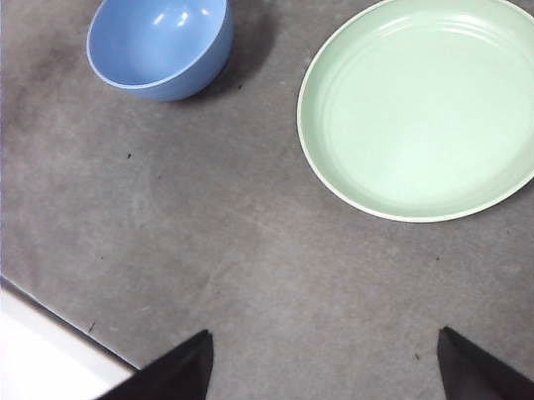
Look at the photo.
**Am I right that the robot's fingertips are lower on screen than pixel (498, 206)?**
yes

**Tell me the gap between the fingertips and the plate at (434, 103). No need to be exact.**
11 inches

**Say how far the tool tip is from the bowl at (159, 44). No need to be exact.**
17 inches

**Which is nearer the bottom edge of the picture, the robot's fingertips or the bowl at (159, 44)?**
the robot's fingertips

